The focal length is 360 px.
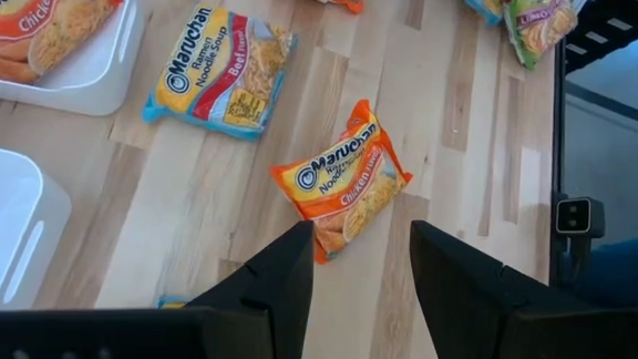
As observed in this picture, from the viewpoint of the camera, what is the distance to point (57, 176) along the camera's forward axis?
12.71 inches

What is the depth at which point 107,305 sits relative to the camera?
12.32 inches

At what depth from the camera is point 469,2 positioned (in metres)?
0.482

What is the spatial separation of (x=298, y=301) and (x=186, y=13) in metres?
0.396

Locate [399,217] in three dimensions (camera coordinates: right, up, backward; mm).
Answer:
(92, -44, -409)

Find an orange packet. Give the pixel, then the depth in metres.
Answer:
(342, 177), 0.341 metres

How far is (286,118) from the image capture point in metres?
0.396

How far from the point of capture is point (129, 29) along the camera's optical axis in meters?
0.311

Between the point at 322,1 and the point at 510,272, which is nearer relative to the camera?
the point at 510,272

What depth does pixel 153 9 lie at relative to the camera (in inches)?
14.97

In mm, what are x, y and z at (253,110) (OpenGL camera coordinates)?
(-65, 68, -355)

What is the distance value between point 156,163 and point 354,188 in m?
0.193

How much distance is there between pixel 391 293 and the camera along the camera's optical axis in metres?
0.387

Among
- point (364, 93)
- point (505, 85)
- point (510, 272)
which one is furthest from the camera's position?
point (505, 85)

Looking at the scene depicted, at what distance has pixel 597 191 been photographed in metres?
1.606

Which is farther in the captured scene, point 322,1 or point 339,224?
point 322,1

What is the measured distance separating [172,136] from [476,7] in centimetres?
42.9

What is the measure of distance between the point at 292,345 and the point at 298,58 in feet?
1.252
